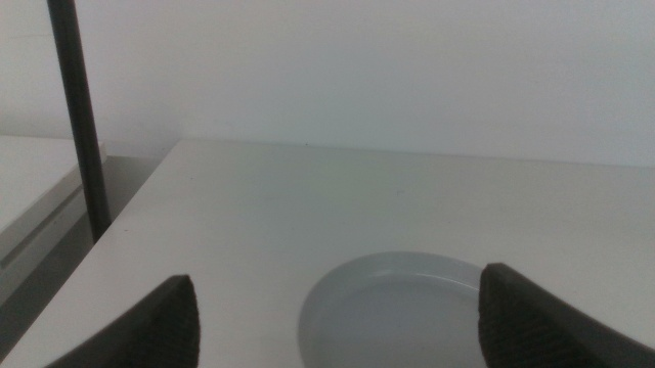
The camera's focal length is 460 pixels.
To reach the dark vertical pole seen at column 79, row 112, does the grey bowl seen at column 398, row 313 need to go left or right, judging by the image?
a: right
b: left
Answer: b
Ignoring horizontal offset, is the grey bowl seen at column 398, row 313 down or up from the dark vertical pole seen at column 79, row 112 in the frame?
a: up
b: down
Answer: b
